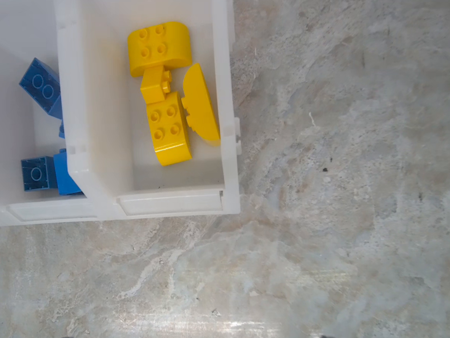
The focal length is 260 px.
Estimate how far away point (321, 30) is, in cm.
22.8
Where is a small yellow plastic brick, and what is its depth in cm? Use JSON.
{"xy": [159, 45], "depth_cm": 23.5}
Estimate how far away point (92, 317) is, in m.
0.292
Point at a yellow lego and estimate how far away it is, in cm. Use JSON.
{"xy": [197, 102], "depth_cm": 22.2}
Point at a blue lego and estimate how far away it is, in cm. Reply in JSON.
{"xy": [37, 169], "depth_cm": 27.0}
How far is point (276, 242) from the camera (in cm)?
24.5
